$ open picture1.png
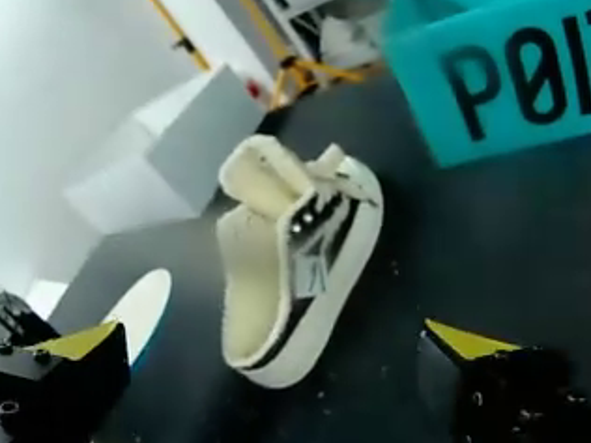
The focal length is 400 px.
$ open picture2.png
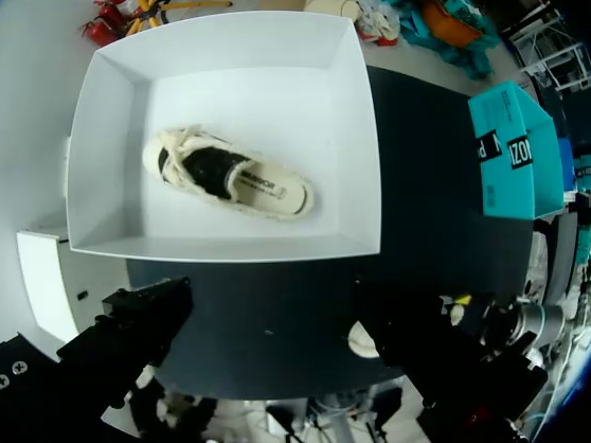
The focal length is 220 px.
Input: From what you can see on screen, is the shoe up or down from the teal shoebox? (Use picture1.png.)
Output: down
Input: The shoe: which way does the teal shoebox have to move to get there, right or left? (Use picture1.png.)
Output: left
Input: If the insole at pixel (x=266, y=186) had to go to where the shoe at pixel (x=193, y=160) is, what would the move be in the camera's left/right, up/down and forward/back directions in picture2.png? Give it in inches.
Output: left 3.8; up 1.3; back 1.3
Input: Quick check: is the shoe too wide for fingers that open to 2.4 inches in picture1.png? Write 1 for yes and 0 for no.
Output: 1
